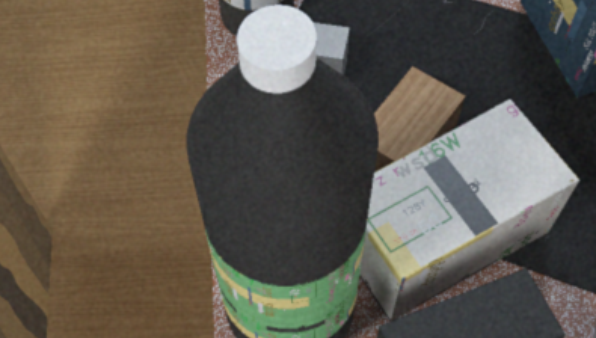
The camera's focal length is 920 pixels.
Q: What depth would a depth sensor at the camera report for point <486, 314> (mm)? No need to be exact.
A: 555
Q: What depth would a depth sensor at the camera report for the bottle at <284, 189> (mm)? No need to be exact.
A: 392
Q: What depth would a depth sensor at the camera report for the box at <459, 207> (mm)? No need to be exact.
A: 569
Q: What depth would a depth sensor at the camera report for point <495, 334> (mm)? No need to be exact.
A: 550
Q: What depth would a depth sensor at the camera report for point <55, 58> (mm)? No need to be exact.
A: 1566
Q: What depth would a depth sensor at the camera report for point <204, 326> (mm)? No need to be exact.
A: 1345
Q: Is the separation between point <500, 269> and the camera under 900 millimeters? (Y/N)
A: Y
